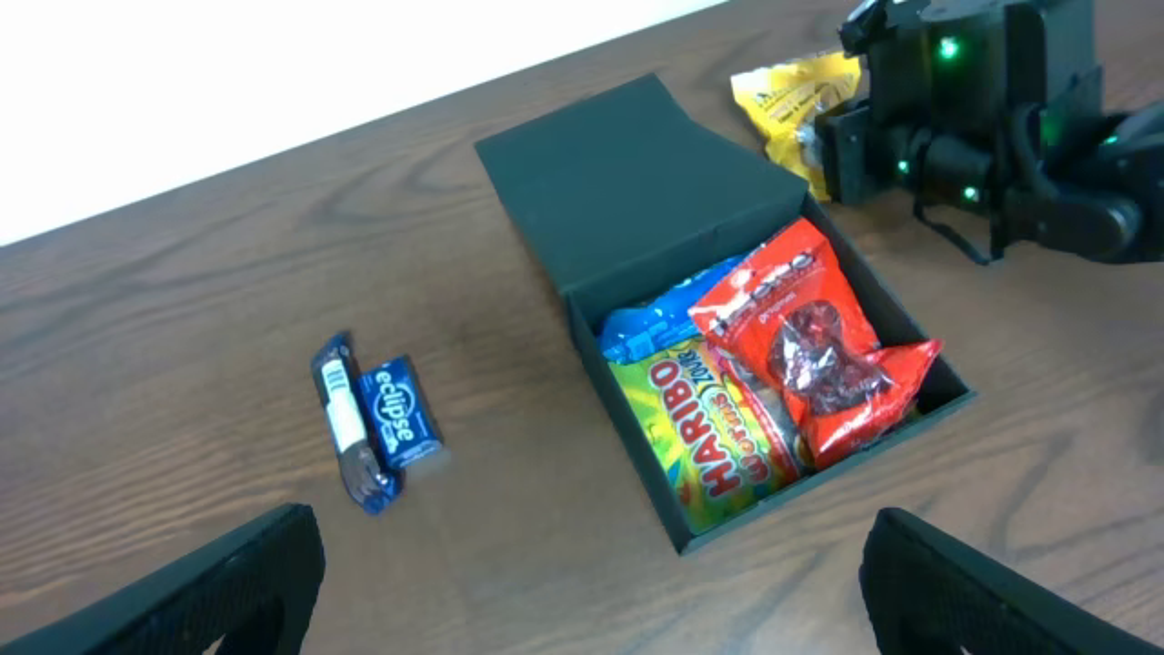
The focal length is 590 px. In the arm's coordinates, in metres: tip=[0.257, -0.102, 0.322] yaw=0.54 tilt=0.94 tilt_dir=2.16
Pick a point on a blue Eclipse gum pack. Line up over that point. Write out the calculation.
Blue Eclipse gum pack: at (393, 401)
Going straight down, the gripper lands at: (614, 613)
Gap right in the picture ≈ -0.163 m
Gap up in the picture ≈ 0.142 m
Picture right, in the arm's axes = (cos(yaw), sin(yaw)) = (cos(0.54), sin(0.54)) = (0.858, 0.514)
Picture up, in the arm's axes = (-sin(yaw), cos(yaw)) = (-0.514, 0.858)
Move = gap right · picture right + gap up · picture up = -0.163 · (0.858, 0.514) + 0.142 · (-0.514, 0.858) = (-0.213, 0.038) m
Target = tip + move = (0.257, -0.102) + (-0.213, 0.038) = (0.044, -0.064) m
Distance to move = √((-0.213)² + 0.038²) = 0.216 m
Lined up before moving (within 0.02 m)? 0.216 ≥ 0.02, so no
